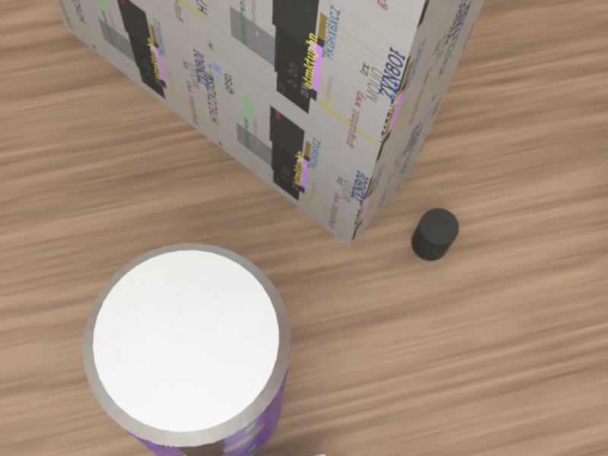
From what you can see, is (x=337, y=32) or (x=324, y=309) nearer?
(x=337, y=32)

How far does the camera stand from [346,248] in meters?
0.397

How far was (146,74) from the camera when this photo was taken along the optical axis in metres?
0.404

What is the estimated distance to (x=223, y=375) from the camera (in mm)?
250

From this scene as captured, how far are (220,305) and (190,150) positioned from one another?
0.170m

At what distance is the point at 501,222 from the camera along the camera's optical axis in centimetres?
40.7

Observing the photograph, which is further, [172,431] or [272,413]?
[272,413]

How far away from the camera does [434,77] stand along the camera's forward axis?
29.6 centimetres

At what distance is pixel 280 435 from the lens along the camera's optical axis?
36.4 cm

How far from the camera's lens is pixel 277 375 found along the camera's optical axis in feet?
0.830

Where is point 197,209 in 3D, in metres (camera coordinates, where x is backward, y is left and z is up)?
(-0.401, 0.053, 0.009)

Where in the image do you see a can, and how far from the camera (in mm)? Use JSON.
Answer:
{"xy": [190, 351], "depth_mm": 253}

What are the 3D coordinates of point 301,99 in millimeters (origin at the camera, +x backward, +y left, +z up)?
(-309, 1, 49)

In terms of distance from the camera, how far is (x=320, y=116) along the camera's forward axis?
309 mm

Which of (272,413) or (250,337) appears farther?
(272,413)

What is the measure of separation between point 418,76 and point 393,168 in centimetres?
8.6

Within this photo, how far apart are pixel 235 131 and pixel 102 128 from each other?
0.078 meters

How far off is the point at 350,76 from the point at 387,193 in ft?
0.405
